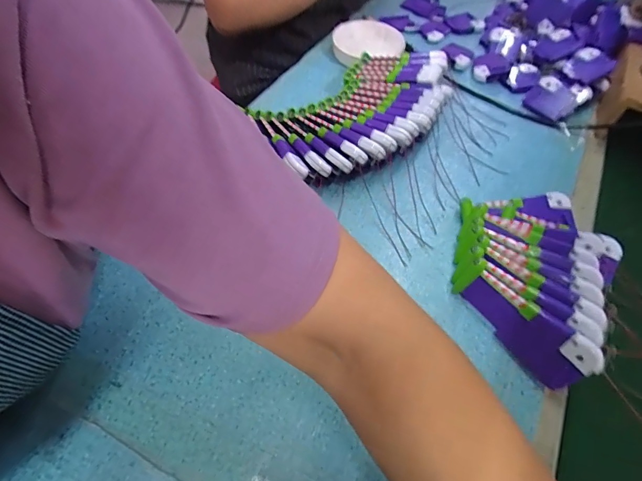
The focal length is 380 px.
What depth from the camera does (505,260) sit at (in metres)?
0.345

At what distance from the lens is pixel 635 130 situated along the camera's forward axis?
485mm

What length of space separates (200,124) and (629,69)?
66.6cm

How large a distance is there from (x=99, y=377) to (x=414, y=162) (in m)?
0.390

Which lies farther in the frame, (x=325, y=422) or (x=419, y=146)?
(x=419, y=146)

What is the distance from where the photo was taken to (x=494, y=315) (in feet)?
1.115

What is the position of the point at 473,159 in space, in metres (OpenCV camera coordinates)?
(0.195, -0.103, 0.480)

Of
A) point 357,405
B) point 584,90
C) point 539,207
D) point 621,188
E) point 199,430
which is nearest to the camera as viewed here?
point 357,405

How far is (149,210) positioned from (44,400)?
240mm

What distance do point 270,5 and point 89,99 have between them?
0.676 meters

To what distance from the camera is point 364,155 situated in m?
0.412

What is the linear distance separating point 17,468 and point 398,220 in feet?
1.242

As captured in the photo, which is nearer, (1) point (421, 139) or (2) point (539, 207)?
(2) point (539, 207)

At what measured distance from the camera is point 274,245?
0.538 feet

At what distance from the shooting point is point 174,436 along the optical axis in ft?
0.912

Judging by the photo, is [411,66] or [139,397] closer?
[139,397]

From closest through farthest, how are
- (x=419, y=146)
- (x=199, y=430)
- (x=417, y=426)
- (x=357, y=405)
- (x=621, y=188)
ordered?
1. (x=417, y=426)
2. (x=357, y=405)
3. (x=199, y=430)
4. (x=419, y=146)
5. (x=621, y=188)

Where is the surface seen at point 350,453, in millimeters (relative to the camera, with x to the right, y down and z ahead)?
(22, 158, 280)

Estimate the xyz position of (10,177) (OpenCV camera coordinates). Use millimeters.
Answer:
(-109, -22, 132)

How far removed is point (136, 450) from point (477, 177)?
1.439 feet

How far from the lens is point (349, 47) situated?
567 mm

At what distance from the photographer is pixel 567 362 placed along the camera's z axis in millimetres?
297

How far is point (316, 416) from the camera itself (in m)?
0.292
